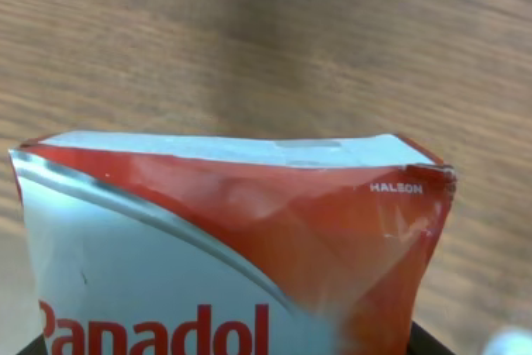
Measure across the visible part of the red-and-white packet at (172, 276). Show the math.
Actual span ≈ 6.2 cm
Edge pixels: (35, 276), (421, 276)
Apparent span = 421 - 35 = 386 px
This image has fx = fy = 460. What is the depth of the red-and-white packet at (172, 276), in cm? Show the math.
Distance = focal length × actual span / apparent span = 460 × 6.2 / 386 = 7.4 cm
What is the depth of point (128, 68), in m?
0.265
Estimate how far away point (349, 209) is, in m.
0.072
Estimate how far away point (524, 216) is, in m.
0.262
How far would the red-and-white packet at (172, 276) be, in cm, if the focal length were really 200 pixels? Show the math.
Distance = focal length × actual span / apparent span = 200 × 6.2 / 386 = 3.2 cm
